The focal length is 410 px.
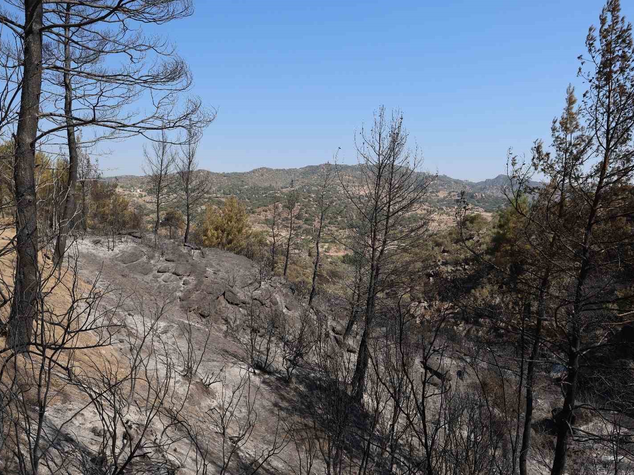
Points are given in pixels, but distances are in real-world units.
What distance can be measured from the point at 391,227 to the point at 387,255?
0.74 m

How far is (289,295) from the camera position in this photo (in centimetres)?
1624

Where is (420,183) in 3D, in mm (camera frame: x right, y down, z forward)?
(2692, -1401, 10436)

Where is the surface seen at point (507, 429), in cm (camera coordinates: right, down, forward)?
(180, 180, 378)

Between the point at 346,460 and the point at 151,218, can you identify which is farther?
the point at 151,218

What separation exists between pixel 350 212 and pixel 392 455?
10297mm

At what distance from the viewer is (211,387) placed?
27.6 ft

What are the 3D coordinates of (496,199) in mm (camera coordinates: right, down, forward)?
(34778, -7387, 77929)

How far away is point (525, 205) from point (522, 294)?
404 inches

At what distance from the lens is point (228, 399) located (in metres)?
8.25

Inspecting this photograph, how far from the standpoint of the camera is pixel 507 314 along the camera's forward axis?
29.9 ft

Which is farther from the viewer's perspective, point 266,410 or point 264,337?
point 264,337

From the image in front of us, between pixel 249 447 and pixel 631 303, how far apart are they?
7667 mm

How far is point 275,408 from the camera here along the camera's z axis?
8736 millimetres

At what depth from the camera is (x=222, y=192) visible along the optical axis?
75.3 m

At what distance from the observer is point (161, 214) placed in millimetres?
45298

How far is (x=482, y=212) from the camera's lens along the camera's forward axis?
57.2 metres

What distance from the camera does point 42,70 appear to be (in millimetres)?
4664

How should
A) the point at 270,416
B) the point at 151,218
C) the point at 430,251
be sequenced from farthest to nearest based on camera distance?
the point at 151,218 > the point at 430,251 > the point at 270,416

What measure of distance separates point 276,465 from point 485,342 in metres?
3.96

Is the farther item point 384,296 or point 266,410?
point 384,296

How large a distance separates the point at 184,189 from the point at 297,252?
17547 millimetres

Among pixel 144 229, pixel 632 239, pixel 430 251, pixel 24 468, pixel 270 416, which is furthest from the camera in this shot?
pixel 430 251
